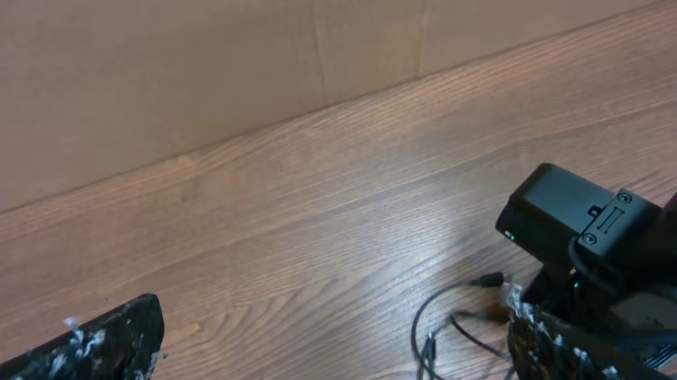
**How far apart, point to point, are the point at x=218, y=105 and the point at x=162, y=372, in mm?**
350 mm

**The point at x=555, y=322: more than 100 mm from the lens or not?**
Nope

**Say how far the point at x=555, y=322 is from the point at x=647, y=256. Measure in mm.**
143 mm

**Report the depth value at the point at x=162, y=372. Measure in mm.**
437 mm

**If I'm looking through this camera, how far away is the point at x=88, y=45, in mm?**
361 mm

**What depth would a depth sensor at the camera report for the point at x=595, y=360, in mm?**
65 mm

**When you look at this photo, can you tell me which of the two, the point at x=454, y=140 or the point at x=647, y=256, is positioned farther away from the camera that took it?**
The point at x=454, y=140

**At what distance from the camera does the point at x=218, y=105 appear, in mm?**
489 mm

